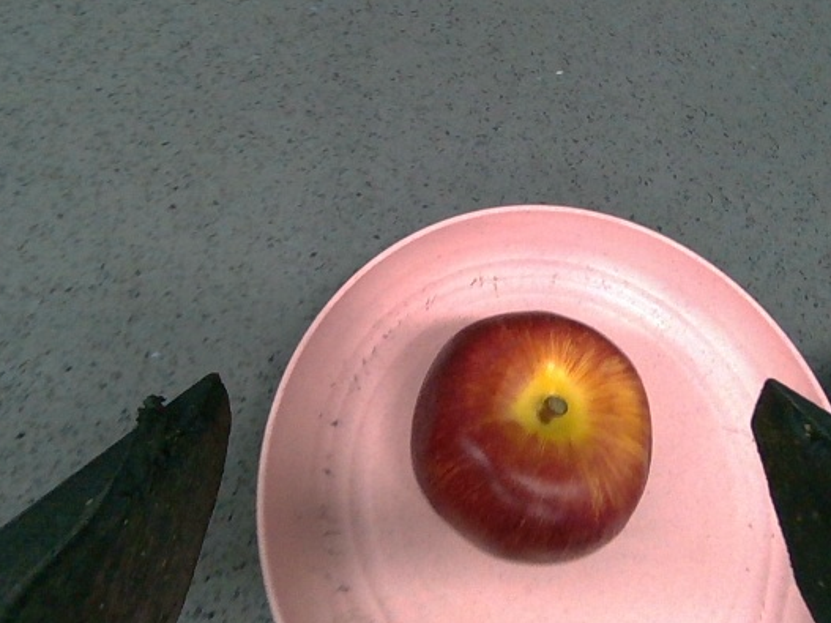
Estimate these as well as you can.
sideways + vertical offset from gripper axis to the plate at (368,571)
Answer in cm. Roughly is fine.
left: 3 cm; down: 13 cm
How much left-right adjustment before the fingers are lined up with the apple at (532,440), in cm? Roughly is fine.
right: 2 cm
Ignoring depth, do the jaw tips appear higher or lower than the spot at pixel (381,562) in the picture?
higher
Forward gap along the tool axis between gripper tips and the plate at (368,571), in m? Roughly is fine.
0.06 m
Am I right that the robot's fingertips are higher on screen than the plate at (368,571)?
yes
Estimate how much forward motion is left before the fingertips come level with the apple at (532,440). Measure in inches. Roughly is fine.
2 in
